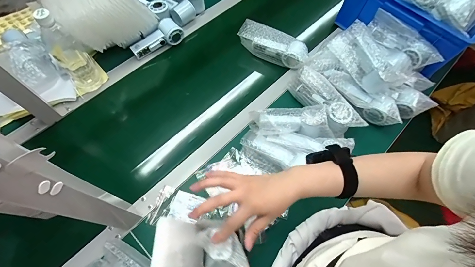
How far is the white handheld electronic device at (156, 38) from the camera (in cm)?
72.7
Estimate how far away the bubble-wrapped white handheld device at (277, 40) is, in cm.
72.9
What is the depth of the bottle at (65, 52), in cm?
58.9
